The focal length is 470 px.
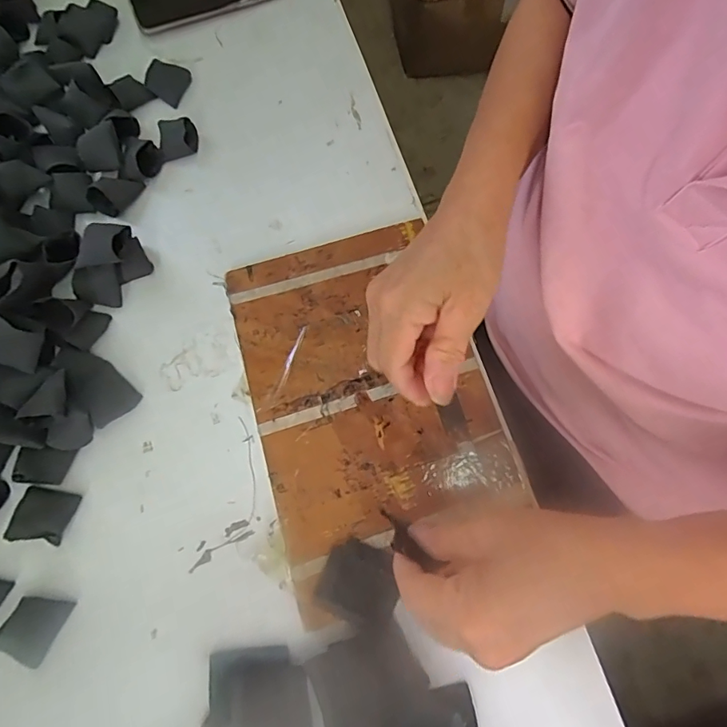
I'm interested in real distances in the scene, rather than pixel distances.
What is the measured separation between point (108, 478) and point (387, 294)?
0.277 metres

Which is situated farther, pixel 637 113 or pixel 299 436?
pixel 299 436

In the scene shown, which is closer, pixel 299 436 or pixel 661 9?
pixel 661 9

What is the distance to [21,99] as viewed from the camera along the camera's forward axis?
0.416m

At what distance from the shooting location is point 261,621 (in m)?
0.361

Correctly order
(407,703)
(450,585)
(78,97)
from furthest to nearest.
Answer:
(78,97) > (407,703) > (450,585)

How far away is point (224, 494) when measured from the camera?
381mm

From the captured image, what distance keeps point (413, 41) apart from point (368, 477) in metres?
1.207

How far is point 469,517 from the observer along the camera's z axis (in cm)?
35.7

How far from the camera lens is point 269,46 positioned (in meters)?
0.461

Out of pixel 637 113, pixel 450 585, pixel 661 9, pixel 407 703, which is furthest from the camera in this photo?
pixel 407 703

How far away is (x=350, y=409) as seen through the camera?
0.375 m

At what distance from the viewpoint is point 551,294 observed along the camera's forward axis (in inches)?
12.23

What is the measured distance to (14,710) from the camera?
14.27 inches

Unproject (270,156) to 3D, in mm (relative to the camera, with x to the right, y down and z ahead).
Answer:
(-90, -200, 431)

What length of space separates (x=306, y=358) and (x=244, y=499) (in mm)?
115

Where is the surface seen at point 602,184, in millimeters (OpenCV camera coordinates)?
(132, -99, 246)

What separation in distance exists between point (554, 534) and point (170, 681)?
0.280 meters

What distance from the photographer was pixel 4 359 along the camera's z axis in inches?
13.80

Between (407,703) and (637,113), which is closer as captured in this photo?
(637,113)

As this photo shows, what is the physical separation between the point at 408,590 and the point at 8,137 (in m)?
0.473

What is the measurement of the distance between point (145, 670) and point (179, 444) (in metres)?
0.148

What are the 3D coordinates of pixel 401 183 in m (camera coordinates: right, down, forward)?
(0.035, -0.169, 0.419)
